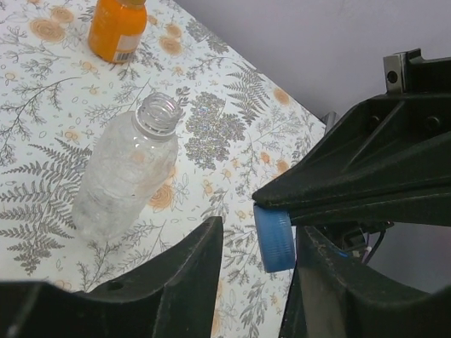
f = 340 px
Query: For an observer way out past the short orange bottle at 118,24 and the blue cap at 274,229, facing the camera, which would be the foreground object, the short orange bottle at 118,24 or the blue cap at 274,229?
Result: the short orange bottle
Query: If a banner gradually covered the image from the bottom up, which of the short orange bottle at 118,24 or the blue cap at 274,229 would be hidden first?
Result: the blue cap
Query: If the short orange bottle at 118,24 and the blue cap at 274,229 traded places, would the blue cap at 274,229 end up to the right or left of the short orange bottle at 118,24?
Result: left
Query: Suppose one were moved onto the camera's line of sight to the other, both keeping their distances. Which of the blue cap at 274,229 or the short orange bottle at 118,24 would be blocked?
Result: the short orange bottle
